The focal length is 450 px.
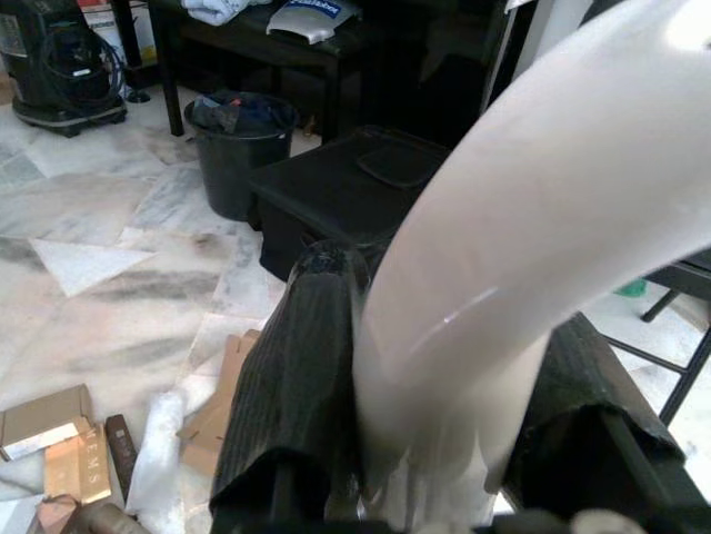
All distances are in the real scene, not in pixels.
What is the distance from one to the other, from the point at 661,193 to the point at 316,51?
1.108 m

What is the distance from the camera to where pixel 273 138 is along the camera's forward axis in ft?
3.484

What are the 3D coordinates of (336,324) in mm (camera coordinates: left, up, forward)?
(4, -10, 69)

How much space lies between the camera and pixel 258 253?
1132mm

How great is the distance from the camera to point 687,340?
110.0cm

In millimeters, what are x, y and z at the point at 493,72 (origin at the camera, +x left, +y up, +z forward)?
(-325, 457, 1079)

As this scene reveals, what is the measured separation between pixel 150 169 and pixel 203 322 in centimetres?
64.6

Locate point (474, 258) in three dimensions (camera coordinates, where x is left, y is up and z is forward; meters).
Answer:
(-0.017, 0.000, 0.068)

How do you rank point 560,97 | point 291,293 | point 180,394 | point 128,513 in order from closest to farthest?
point 560,97, point 291,293, point 128,513, point 180,394

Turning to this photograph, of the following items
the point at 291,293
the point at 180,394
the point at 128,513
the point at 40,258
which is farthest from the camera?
the point at 40,258

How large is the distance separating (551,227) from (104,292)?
1.092 metres

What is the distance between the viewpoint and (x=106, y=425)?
74.4 centimetres

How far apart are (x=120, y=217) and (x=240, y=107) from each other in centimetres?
43.3

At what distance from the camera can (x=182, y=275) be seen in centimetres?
104.1

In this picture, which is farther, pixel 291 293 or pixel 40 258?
pixel 40 258

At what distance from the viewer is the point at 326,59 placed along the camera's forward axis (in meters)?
1.052

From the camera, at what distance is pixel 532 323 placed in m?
0.068

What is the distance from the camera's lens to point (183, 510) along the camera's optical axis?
68.2cm

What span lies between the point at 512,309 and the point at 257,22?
1.214 meters

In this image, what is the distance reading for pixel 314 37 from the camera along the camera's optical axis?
1027mm

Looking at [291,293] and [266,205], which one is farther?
[266,205]

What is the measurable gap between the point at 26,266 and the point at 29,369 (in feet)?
0.976

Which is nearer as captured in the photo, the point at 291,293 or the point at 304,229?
the point at 291,293
